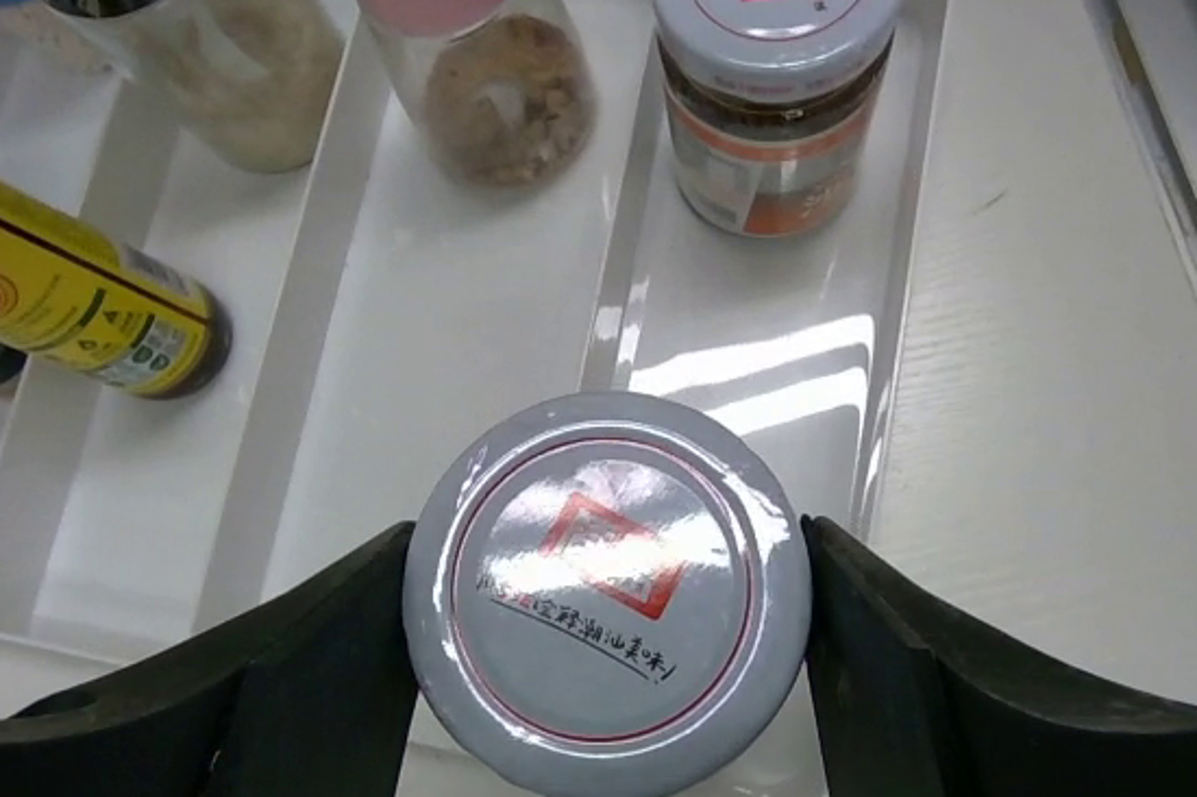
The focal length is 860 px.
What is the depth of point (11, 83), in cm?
33.3
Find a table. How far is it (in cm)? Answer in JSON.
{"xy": [1013, 508], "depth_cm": 25.9}
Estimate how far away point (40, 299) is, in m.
0.223
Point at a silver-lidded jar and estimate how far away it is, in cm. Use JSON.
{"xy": [610, 595], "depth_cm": 11.8}
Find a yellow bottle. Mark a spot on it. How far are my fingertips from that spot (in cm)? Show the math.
Where the fingertips would meet: at (616, 538), depth: about 14.9 cm
Yellow bottle: at (77, 301), depth: about 23.3 cm
Forward = object depth - fingertip depth = 23.3 - 14.9 = 8.4 cm
Right of the fingertips: about -15.0 cm
Down from the fingertips: about -5.3 cm
Total distance = sqrt(forward^2 + right^2 + down^2) = sqrt(8.4^2 + (-15.0)^2 + (-5.3)^2) = 18.0 cm
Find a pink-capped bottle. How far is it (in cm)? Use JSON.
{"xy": [479, 51], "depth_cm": 23.2}
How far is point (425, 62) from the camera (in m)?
0.233
